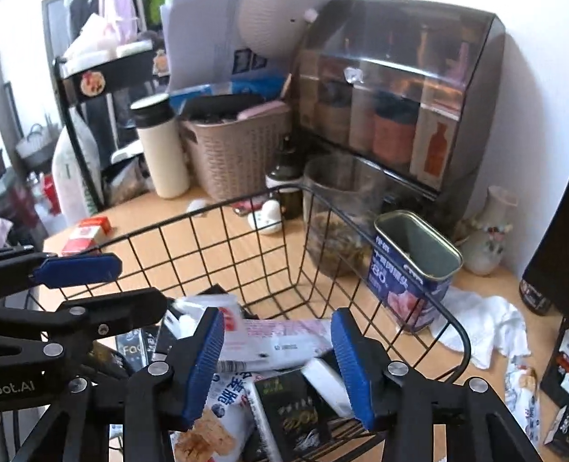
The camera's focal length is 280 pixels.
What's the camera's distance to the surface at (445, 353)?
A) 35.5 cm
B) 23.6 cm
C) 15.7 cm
B
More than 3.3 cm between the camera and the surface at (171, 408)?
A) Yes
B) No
A
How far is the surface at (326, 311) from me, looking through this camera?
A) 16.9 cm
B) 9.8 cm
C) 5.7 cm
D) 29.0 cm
D
